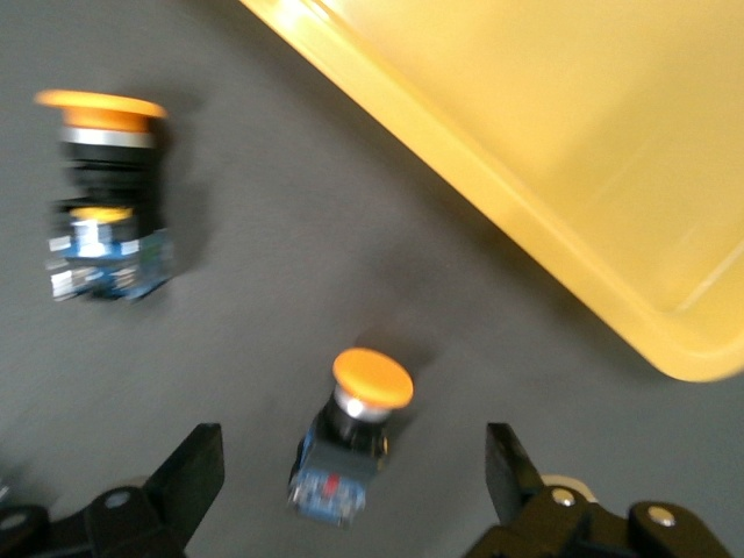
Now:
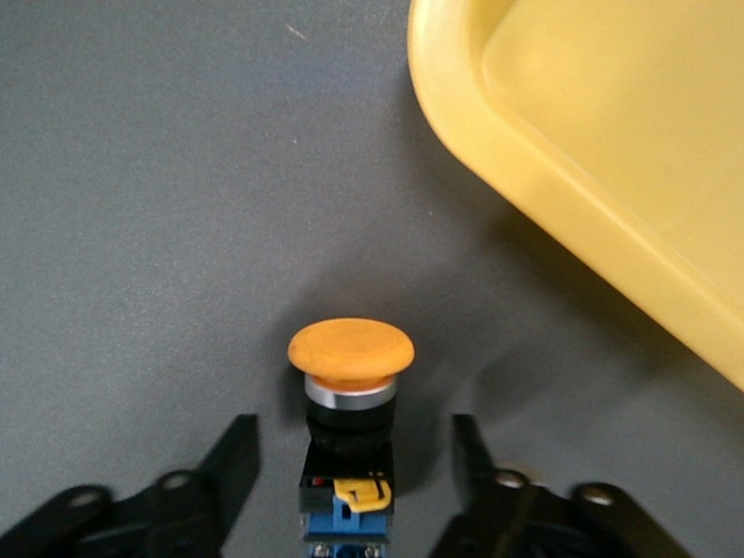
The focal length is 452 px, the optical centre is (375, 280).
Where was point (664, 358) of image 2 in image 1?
[385, 155]
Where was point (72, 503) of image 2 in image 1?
on the gripper
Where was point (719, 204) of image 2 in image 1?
[415, 22]
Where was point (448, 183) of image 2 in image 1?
out of view
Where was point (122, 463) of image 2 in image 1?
out of view
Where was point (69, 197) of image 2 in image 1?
out of view
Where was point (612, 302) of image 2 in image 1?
[337, 103]
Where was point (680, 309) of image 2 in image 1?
[345, 72]
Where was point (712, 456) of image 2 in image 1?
[433, 245]
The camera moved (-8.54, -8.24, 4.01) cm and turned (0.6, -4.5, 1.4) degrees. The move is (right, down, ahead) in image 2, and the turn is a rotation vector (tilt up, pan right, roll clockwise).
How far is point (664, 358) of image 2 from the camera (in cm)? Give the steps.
Match in image 1: (385, 155)
Lens distortion: small
Without the rotation = (385, 155) rotated by (-0.6, 4.5, -1.4) degrees = (418, 159)
Parallax in x = 418 - 664 = -246 px
Pixels from centre = 418 - 375 = 43 px
Depth = (focal length * move right - pixels from centre * move ahead) / parallax = (452 * (-8.54) - 43 * 4.01) / (-246) = (-3860.08 - 172.43) / (-246) = -4032.51 / (-246) = 16.4 cm
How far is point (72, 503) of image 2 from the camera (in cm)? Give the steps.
Match in image 1: it moves with the camera, so can't triangulate
Estimated depth ~ 10.1 cm
